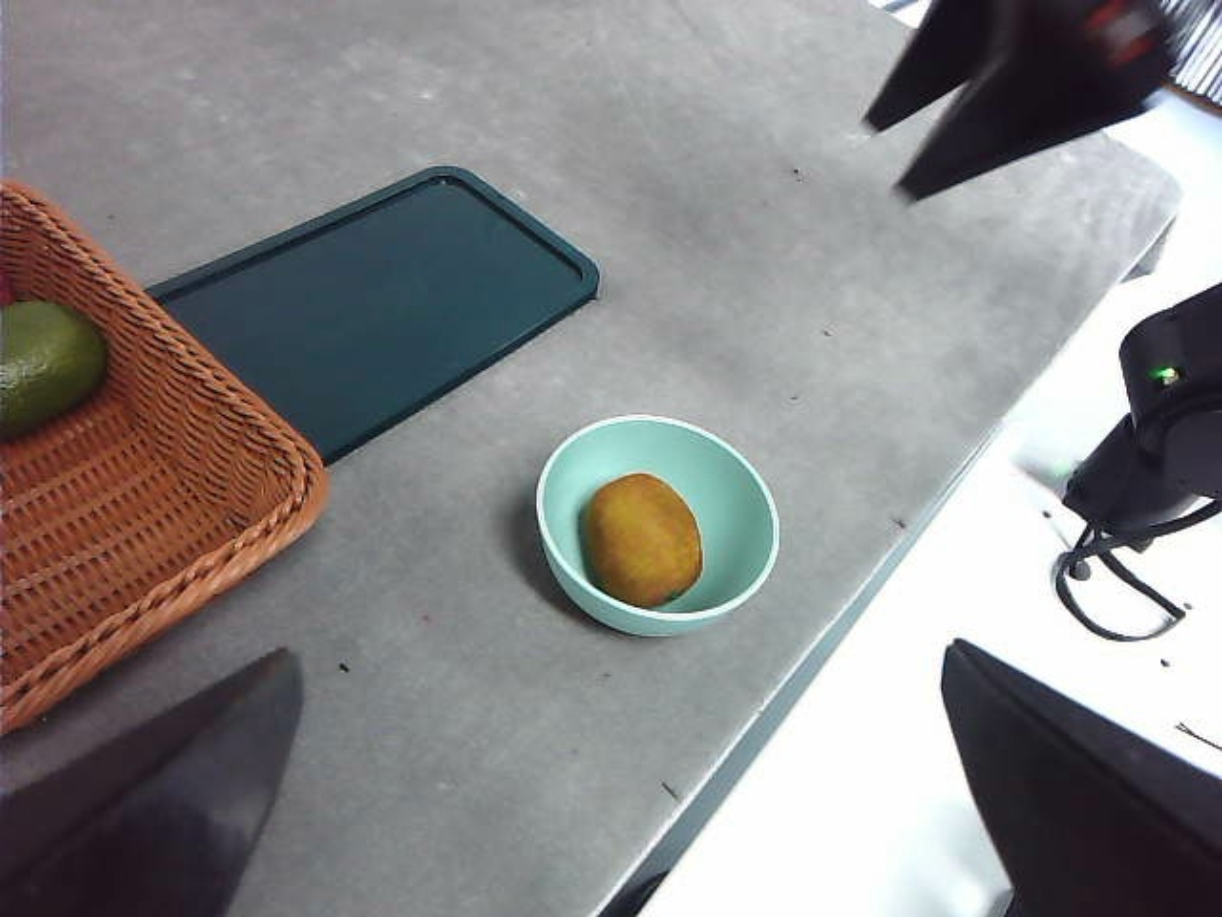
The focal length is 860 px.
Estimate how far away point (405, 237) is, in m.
0.586
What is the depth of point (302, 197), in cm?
59.7
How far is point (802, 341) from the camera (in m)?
0.605
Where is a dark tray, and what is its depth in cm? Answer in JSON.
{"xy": [373, 300], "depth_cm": 54.3}
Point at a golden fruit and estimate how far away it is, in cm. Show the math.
Location: (642, 539)
Opposite edges: (585, 559), (695, 522)
Size in pixels = sqrt((695 - 585)^2 + (559 - 522)^2) = 116 px
Physical size ≈ 5.9 cm
Depth = focal length * physical size / size in pixels = 860 * 5.9 / 116 = 43.7 cm
